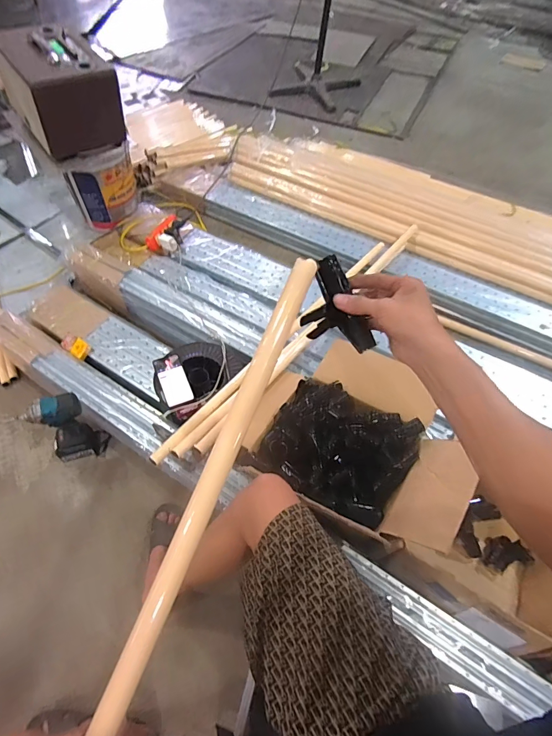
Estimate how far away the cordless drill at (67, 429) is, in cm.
103.6
